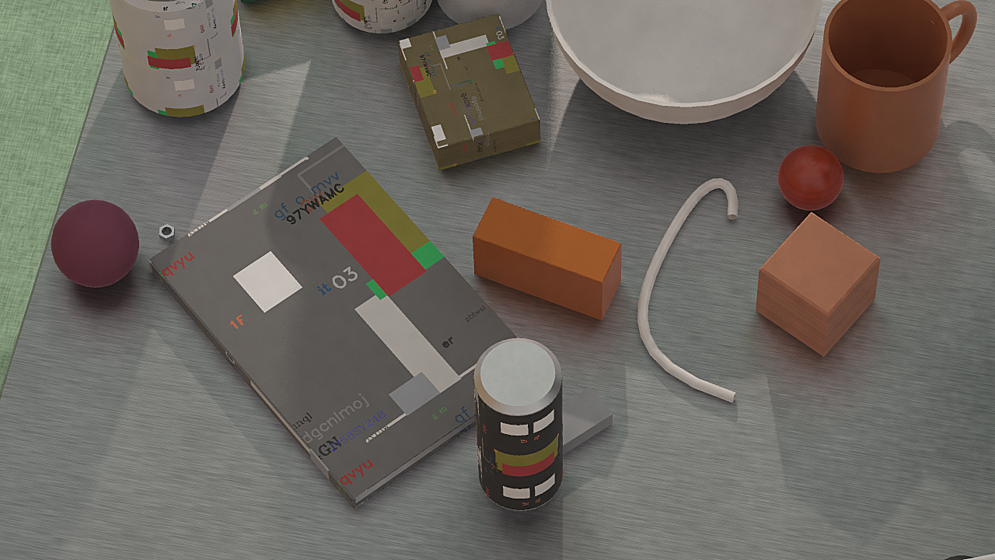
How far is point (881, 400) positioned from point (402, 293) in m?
0.315

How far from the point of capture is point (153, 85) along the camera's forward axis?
2.460 metres

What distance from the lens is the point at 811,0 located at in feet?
8.083

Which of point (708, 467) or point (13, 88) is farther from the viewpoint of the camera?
point (13, 88)

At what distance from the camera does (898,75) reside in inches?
98.24

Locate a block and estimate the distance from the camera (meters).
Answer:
(547, 258), 2.376 meters

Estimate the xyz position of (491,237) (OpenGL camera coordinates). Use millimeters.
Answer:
(-4, 27, -2385)

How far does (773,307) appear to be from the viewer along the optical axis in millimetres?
2389

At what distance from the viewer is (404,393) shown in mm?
2369

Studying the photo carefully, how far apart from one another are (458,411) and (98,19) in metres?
1.235

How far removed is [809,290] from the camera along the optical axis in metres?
2.354

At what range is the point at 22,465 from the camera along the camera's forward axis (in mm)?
2363

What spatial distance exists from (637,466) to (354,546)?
7.32 inches

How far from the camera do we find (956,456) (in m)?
2.354

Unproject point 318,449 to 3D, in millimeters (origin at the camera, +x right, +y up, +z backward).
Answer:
(-113, -107, -2349)

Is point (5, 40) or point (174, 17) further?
point (5, 40)

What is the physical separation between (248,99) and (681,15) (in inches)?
11.73

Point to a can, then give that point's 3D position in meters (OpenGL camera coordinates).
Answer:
(519, 423), at (0.013, -0.086, -2.236)
